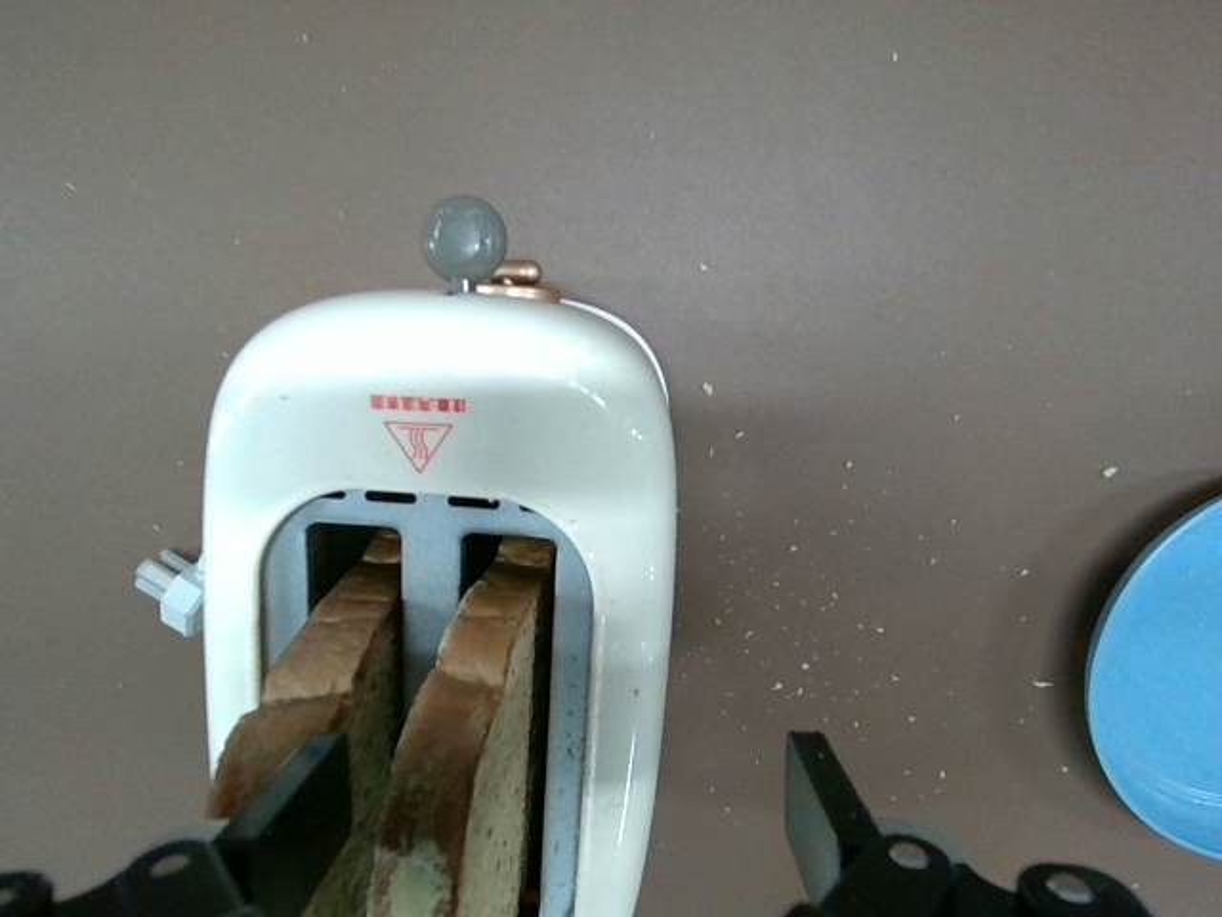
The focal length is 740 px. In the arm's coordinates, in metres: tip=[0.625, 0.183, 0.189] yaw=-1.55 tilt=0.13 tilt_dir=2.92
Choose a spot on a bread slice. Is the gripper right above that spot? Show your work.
Bread slice: at (451, 854)
Going straight down, the gripper lands at: (582, 673)
Offset right in the image ≈ -0.021 m
Offset up in the image ≈ -0.005 m
Image right, in the arm's axes = (cos(yaw), sin(yaw)) = (cos(-1.55), sin(-1.55)) = (0.021, -1.000)
Image up, in the arm's axes = (-sin(yaw), cos(yaw)) = (1.000, 0.021)
Move = offset right × image right + offset up × image up = -0.021 × (0.021, -1.000) + (-0.005) × (1.000, 0.021) = (-0.005, 0.021) m
Goal = tip + move = (0.625, 0.183) + (-0.005, 0.021) = (0.620, 0.204) m
Length of the move = √((-0.005)² + 0.021²) = 0.022 m
Lined up (within 0.02 m)? 0.022 ≥ 0.02, so no
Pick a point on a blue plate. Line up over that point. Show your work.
Blue plate: at (1156, 650)
Going straight down, the gripper lands at: (582, 673)
Offset right in the image ≈ 0.266 m
Offset up in the image ≈ -0.074 m (measured in the arm's xy plane; from this camera angle, the point appears above the landing spot)
Image right, in the arm's axes = (cos(yaw), sin(yaw)) = (cos(-1.55), sin(-1.55)) = (0.021, -1.000)
Image up, in the arm's axes = (-sin(yaw), cos(yaw)) = (1.000, 0.021)
Move = offset right × image right + offset up × image up = 0.266 × (0.021, -1.000) + (-0.074) × (1.000, 0.021) = (-0.068, -0.268) m
Goal = tip + move = (0.625, 0.183) + (-0.068, -0.268) = (0.557, -0.085) m
Length of the move = √((-0.068)² + (-0.268)²) = 0.276 m
Lined up before moving (within 0.02 m)? 0.276 ≥ 0.02, so no
